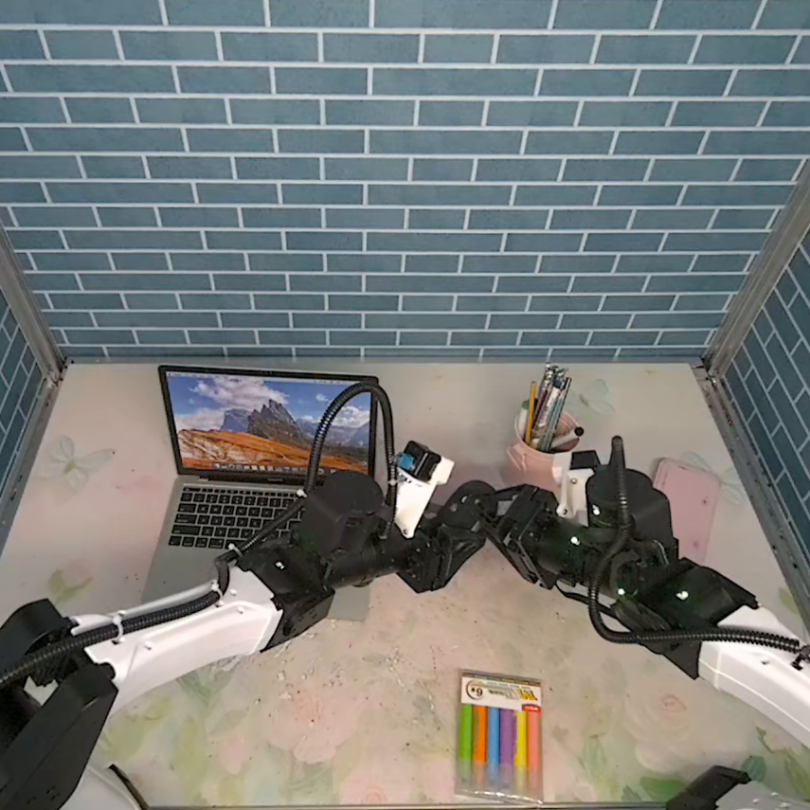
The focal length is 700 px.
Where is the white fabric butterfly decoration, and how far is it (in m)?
(63, 448), 1.116 m
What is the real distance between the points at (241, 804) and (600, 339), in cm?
92.7
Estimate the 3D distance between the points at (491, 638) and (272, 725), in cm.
30.1
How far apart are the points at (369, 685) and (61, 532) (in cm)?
50.4
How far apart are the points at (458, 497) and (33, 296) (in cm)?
79.9
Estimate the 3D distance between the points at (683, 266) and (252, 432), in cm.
74.1
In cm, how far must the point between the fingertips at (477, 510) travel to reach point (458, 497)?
2.6
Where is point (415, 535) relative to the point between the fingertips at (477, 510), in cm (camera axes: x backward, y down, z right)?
8.1, 1.6, -7.8
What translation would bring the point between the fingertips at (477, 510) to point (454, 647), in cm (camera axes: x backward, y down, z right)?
-11.4, 19.3, -1.2
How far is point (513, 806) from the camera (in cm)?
79.2
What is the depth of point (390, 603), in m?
0.949
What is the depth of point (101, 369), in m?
1.274
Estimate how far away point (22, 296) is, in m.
1.131
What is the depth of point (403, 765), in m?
0.818
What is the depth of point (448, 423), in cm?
115.4
